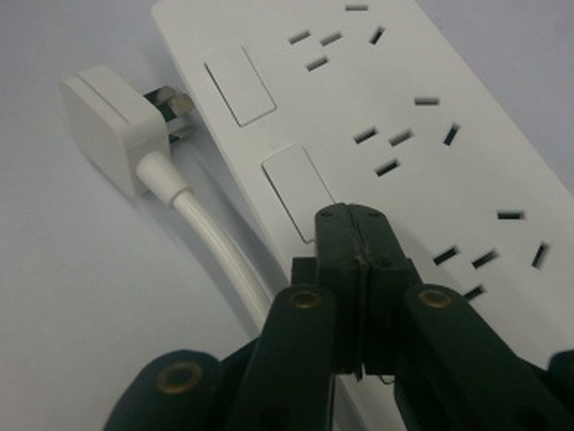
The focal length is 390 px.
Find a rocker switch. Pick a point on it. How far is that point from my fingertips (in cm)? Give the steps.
Where the fingertips would meet: at (343, 244), depth ~ 11.2 cm
Rocker switch: at (296, 193), depth ~ 11.8 cm
Forward = object depth - fingertip depth = 11.8 - 11.2 = 0.6 cm
Right of the fingertips ~ -1.4 cm
Down from the fingertips ~ -1.5 cm
Distance = sqrt(forward**2 + right**2 + down**2) = sqrt(0.6**2 + (-1.4)**2 + (-1.5)**2) = 2.1 cm
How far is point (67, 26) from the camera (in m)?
0.170
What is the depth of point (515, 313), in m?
0.105
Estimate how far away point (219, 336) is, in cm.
13.1
